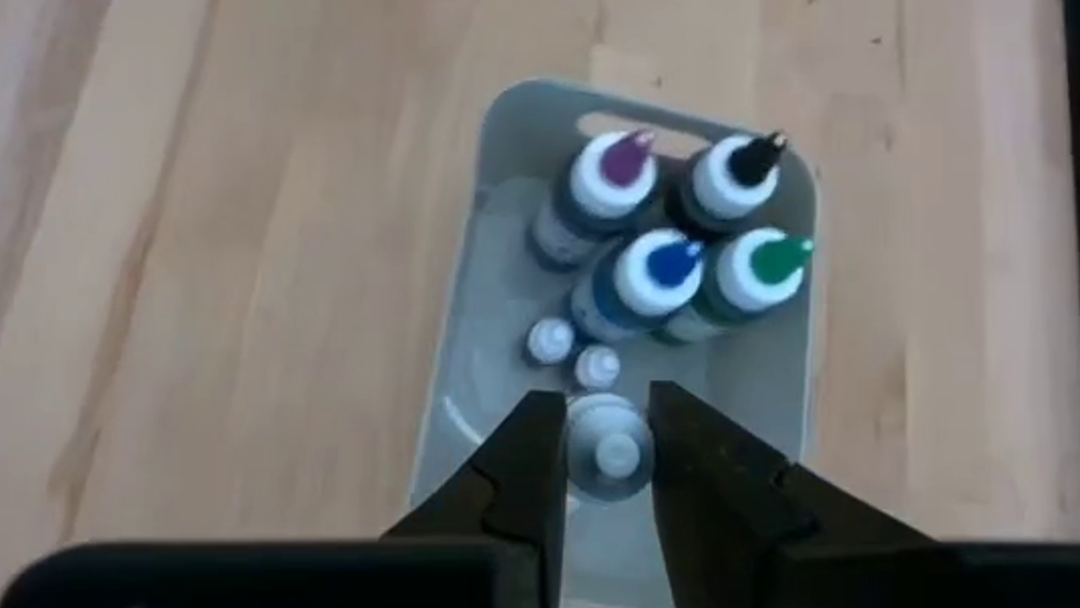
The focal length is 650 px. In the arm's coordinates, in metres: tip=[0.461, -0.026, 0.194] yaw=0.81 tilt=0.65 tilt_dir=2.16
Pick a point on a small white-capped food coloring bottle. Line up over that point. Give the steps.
Small white-capped food coloring bottle: pixel (604, 435)
Where the gripper would land: (604, 406)
Error right in the image ≈ -0.004 m
Error up in the image ≈ -0.007 m
Image right, in the arm's axes = (cos(yaw), sin(yaw)) = (cos(0.81), sin(0.81)) = (0.689, 0.724)
Image up, in the arm's axes = (-sin(yaw), cos(yaw)) = (-0.724, 0.689)
Move = error right × image right + error up × image up = -0.004 × (0.689, 0.724) + (-0.007) × (-0.724, 0.689) = (0.002, -0.008) m
Goal = tip + move = (0.461, -0.026) + (0.002, -0.008) = (0.463, -0.034) m
Distance to move = √(0.002² + (-0.008)²) = 0.008 m
Lined up to begin with (within 0.02 m)? 0.008 < 0.02, so yes
